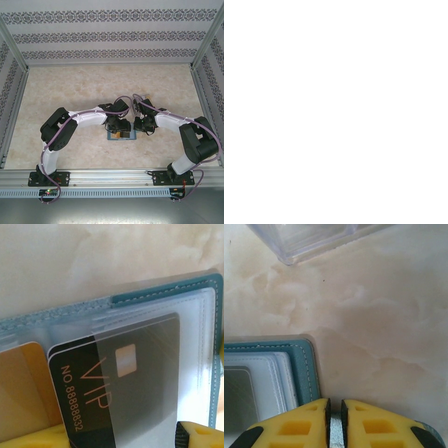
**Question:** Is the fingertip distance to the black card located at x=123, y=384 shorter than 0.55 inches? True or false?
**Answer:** false

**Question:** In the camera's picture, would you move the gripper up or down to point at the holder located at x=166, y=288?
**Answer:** up

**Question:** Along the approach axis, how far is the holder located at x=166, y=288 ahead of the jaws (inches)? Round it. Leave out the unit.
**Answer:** 1

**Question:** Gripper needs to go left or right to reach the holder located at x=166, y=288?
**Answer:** right

